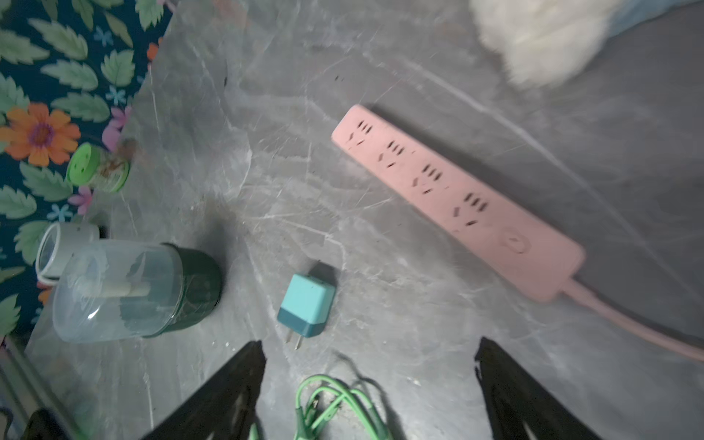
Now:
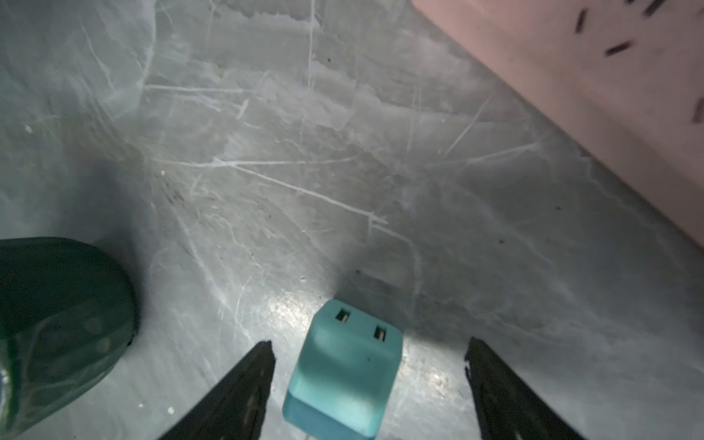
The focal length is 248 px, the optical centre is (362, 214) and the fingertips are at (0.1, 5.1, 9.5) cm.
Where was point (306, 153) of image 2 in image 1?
[302, 209]
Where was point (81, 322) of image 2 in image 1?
[204, 281]
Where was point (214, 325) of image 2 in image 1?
[254, 294]
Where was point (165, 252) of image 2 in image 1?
[238, 259]
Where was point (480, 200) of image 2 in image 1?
[369, 224]
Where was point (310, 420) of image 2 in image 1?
[286, 318]
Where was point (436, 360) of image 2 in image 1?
[351, 302]
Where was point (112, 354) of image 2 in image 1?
[209, 302]
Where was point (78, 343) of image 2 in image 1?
[201, 290]
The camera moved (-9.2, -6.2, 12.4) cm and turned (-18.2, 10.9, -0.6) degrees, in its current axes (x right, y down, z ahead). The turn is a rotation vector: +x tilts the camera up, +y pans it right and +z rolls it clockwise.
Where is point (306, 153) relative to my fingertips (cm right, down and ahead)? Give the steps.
In image 1: (302, 209)
Lens distortion: small
Corrected for the turn = (302, 209) rotated by (18.2, -10.9, 0.6) degrees = (243, 122)
Parallax in x = 243 - 306 = -63 px
Pixels from centre = 243 - 362 = -119 px
Depth = (focal length * move right - pixels from centre * move ahead) / parallax = (248 * (-9.2) - (-119) * 12.4) / (-63) = (-2281.6 - (-1475.6)) / (-63) = -806 / (-63) = 12.8 cm
Right of the camera ≈ -2.9 cm
Down from the camera ≈ -2.9 cm
Offset = (right, down, depth) - fingertips = (-2.9, -2.9, 12.8) - (0.1, 5.1, 9.5) = (-3.0, -8.0, 3.3) cm
Is that point where the fingertips would close? no
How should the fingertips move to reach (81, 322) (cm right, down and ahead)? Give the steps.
In image 1: (204, 281)
Lens distortion: small
Corrected for the turn = (204, 281) rotated by (18.2, -10.9, 0.6) degrees = (135, 202)
Parallax in y = 202 - 322 = -120 px
Pixels from centre = 202 - 214 = -12 px
Depth = (focal length * move down - pixels from centre * move ahead) / parallax = (248 * (-6.2) - (-12) * 12.4) / (-120) = (-1537.6 - (-148.8)) / (-120) = -1388.8 / (-120) = 11.6 cm
Right of the camera ≈ -13.2 cm
Down from the camera ≈ 4.8 cm
Offset = (right, down, depth) - fingertips = (-13.2, 4.8, 11.6) - (0.1, 5.1, 9.5) = (-13.3, -0.3, 2.1) cm
Is that point where the fingertips would close? no
